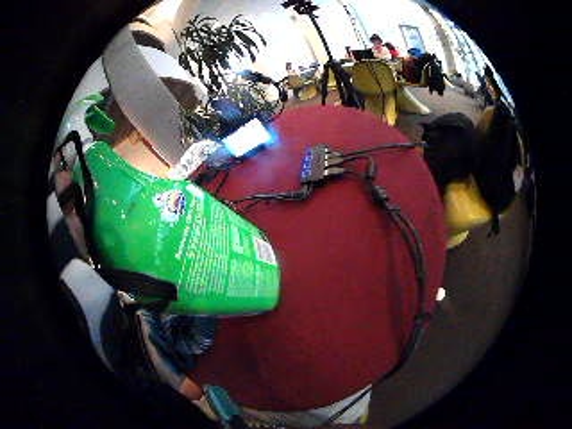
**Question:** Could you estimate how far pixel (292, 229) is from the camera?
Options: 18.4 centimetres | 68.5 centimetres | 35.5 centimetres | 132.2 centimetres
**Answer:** 18.4 centimetres

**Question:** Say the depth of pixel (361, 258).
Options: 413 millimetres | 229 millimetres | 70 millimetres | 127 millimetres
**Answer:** 127 millimetres

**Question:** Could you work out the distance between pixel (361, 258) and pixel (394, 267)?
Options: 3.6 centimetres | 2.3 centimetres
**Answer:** 3.6 centimetres

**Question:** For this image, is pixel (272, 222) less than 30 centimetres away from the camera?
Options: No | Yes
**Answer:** Yes

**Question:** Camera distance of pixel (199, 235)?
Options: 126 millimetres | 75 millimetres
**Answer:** 75 millimetres

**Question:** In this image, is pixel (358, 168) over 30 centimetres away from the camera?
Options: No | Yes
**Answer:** No

